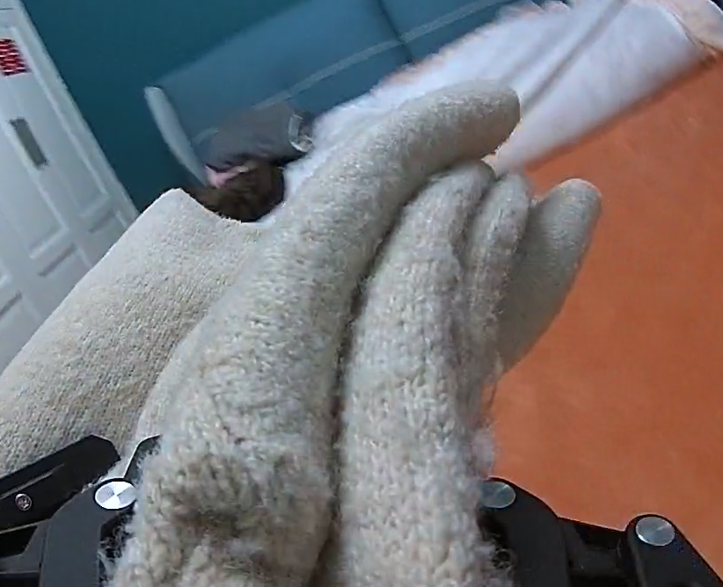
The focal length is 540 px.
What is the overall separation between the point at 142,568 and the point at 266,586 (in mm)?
17

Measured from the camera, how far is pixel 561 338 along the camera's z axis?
666mm

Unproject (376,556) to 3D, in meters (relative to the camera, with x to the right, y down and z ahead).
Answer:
(0.003, 0.036, 0.068)

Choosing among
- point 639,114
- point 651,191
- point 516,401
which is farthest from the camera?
point 639,114

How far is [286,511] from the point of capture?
0.069m

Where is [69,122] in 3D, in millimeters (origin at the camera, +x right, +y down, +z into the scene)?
(-1284, -751, 2078)

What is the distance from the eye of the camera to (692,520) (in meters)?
0.366

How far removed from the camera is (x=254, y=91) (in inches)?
75.78

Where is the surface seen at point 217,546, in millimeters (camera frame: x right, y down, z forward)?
(-18, 34, 65)

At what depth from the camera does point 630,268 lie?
70.9 centimetres

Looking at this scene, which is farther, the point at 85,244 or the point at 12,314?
the point at 85,244

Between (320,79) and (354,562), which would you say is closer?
(354,562)

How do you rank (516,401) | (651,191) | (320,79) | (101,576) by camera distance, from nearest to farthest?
(101,576)
(516,401)
(651,191)
(320,79)

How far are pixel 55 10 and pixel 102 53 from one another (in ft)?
1.102

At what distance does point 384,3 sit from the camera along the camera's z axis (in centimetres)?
173.5

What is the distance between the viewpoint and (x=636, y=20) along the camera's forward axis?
1.201m

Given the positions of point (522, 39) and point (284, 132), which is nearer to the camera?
point (522, 39)

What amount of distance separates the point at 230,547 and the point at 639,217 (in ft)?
2.906

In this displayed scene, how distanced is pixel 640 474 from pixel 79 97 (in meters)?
2.486

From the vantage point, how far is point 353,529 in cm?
7.2

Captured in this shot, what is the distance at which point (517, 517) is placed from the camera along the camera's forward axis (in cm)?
7.9

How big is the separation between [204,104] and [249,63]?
0.830ft
